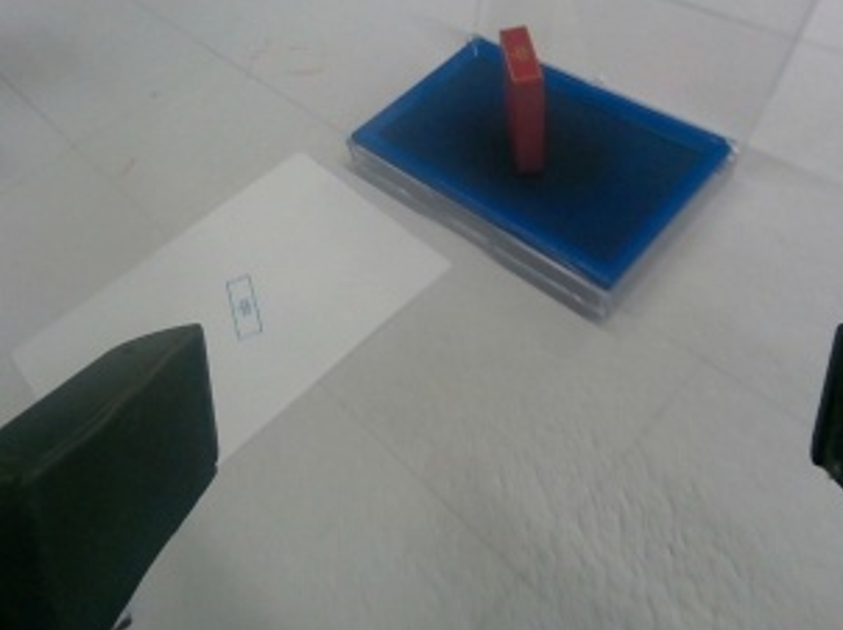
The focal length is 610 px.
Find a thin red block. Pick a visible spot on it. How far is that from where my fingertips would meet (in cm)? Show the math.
Where the fingertips would meet: pixel (504, 344), depth ~ 11.2 cm
Thin red block: pixel (520, 65), depth ~ 20.5 cm
Ahead = object depth - fingertip depth = 20.5 - 11.2 = 9.3 cm
Right of the fingertips ~ 1.3 cm
Down from the fingertips ~ -8.9 cm
Distance = sqrt(ahead**2 + right**2 + down**2) = sqrt(9.3**2 + 1.3**2 + (-8.9)**2) = 12.9 cm
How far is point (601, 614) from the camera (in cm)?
16.4
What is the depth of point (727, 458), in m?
0.18
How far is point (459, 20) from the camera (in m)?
0.33
